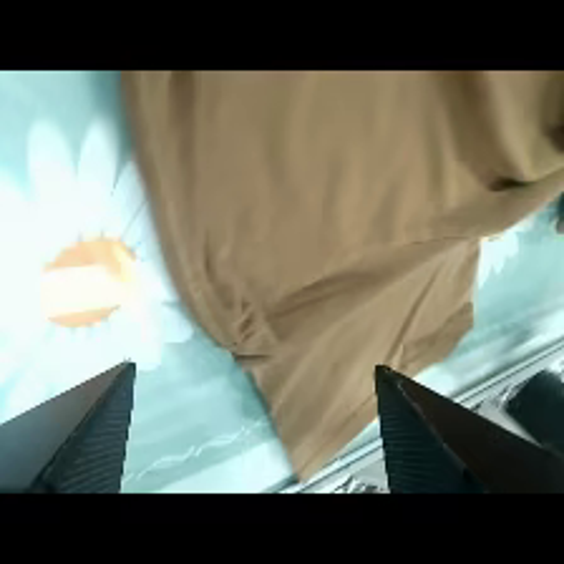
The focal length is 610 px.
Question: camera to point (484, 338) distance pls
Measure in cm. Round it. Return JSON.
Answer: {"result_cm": 53}

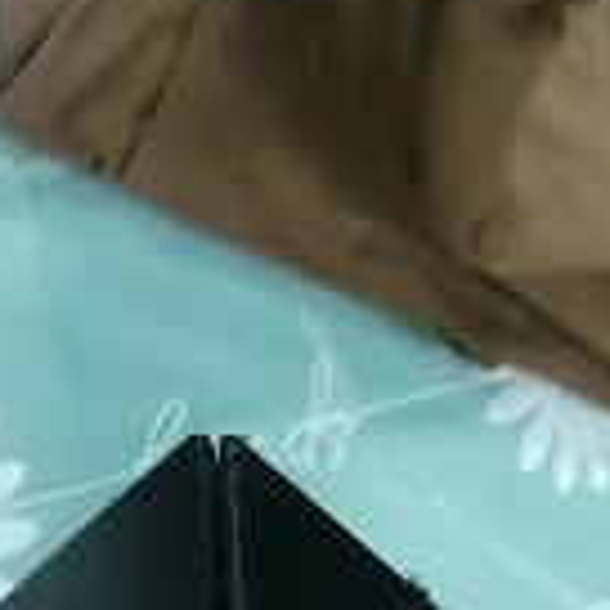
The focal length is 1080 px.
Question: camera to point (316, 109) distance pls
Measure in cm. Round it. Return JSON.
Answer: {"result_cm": 42}

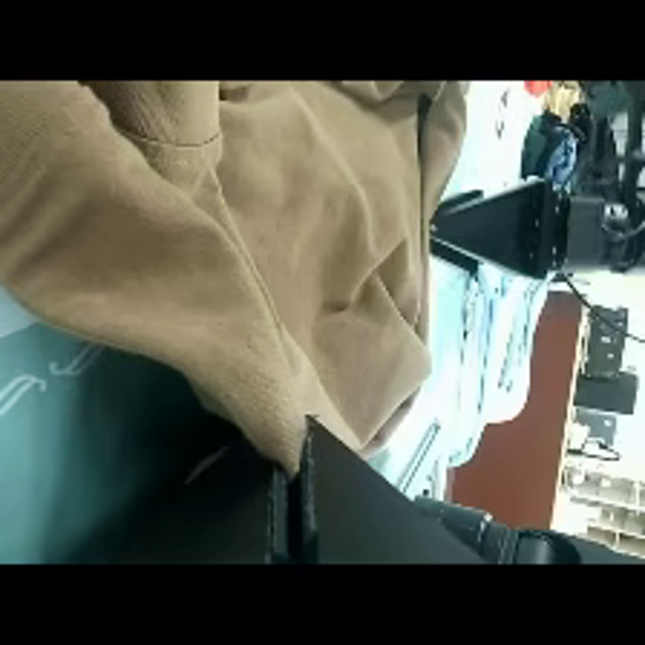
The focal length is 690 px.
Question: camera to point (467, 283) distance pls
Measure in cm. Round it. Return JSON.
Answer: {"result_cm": 84}

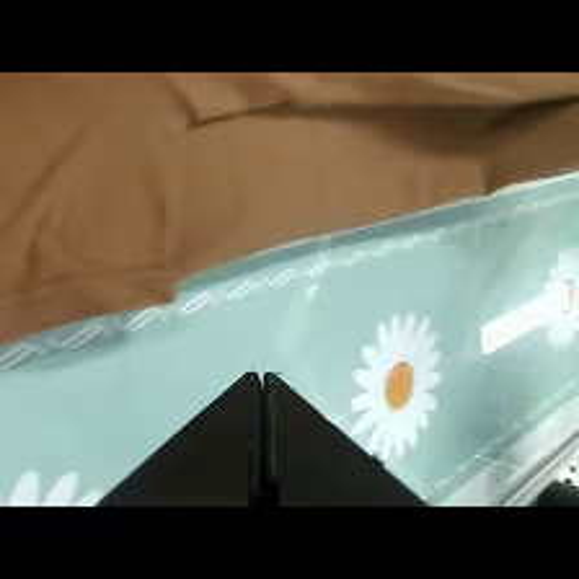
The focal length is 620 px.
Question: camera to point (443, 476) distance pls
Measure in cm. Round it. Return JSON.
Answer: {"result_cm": 55}

